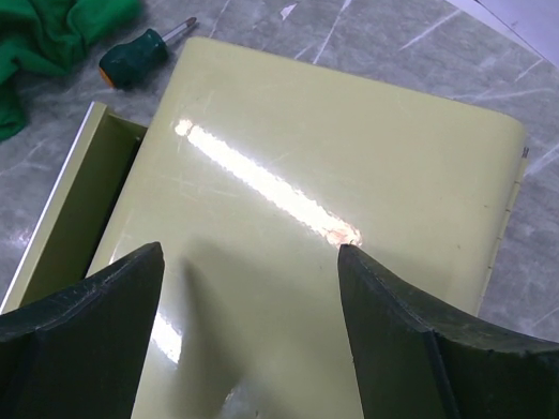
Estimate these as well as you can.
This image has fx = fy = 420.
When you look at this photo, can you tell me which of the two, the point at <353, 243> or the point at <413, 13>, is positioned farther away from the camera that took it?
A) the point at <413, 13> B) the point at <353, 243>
A
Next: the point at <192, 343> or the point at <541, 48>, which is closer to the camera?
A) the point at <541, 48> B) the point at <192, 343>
B
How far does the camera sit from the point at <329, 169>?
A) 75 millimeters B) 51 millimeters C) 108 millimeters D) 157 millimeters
D
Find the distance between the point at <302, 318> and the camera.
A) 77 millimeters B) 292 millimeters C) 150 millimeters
C
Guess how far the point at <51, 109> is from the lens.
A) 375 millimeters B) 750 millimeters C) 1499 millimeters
A
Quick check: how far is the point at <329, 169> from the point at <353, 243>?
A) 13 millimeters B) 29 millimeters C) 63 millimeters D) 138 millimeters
B
